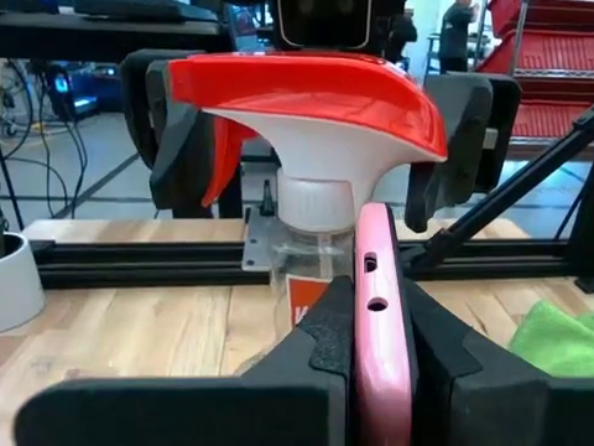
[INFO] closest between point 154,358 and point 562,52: Point 154,358
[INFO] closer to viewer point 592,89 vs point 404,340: Point 404,340
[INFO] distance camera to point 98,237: 0.59 m
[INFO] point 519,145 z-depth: 1.97 m
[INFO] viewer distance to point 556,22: 1.84 m
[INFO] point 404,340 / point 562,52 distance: 2.40 m
